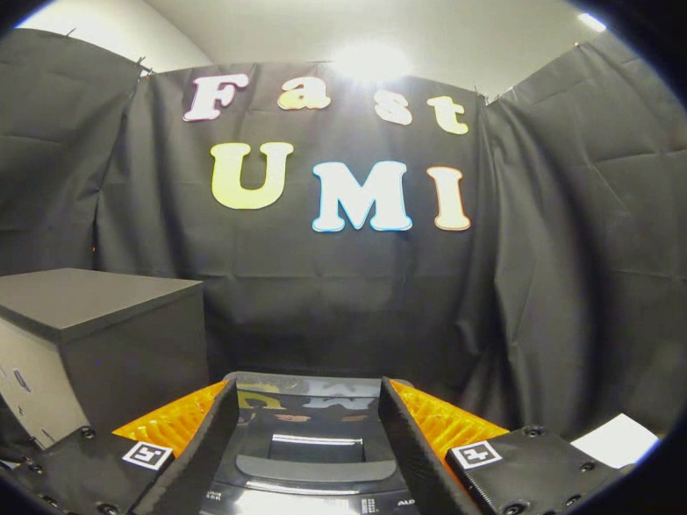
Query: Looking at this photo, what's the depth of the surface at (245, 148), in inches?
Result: 38.7 in
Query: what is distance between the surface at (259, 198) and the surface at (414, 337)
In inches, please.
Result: 32.9 in
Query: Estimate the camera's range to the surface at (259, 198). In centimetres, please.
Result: 98.6 cm
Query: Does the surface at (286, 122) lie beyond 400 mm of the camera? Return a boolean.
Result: true
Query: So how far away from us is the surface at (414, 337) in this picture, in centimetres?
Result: 102.2 cm
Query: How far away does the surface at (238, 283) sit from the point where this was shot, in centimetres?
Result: 94.2 cm
